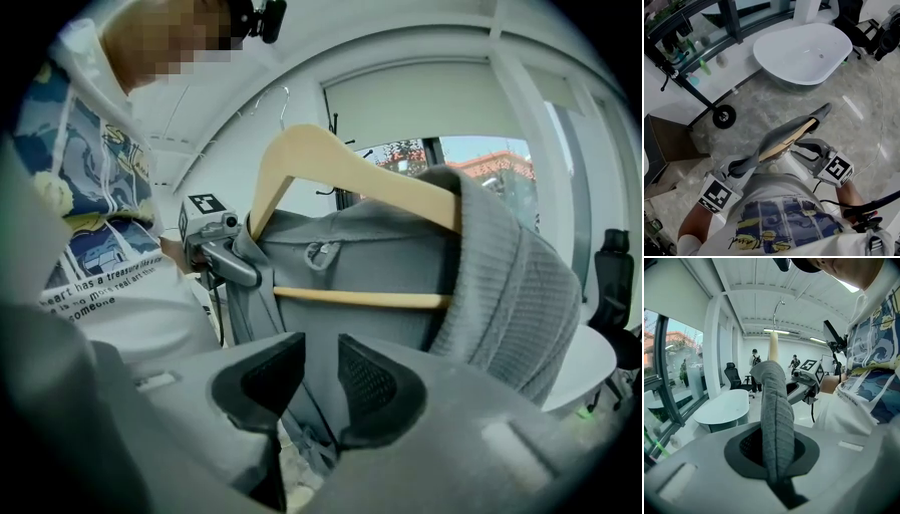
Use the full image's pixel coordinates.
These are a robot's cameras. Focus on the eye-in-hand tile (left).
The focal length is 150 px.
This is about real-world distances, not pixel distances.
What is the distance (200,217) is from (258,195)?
119mm

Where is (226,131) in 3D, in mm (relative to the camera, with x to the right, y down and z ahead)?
(-1223, -1607, 1411)

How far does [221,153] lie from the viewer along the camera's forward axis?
1494 millimetres

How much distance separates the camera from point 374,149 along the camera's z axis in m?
1.02

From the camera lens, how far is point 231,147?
139.5 cm

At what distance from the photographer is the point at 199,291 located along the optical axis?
1781 millimetres

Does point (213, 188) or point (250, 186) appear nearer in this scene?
point (250, 186)

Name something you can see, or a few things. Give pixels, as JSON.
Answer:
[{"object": "hanger", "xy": [351, 171]}]

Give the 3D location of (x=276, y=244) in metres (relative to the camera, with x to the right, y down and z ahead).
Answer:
(-0.050, -0.013, 0.162)

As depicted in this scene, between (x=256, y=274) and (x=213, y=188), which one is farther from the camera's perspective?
(x=213, y=188)

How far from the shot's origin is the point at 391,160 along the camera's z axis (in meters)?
0.99

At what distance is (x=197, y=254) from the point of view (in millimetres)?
191

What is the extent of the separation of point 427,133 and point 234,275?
1.35 m

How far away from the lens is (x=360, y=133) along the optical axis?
957 mm

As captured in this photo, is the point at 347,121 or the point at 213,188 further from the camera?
the point at 213,188

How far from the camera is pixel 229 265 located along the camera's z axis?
178mm

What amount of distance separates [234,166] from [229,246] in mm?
1764

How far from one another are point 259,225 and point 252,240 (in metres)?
0.02
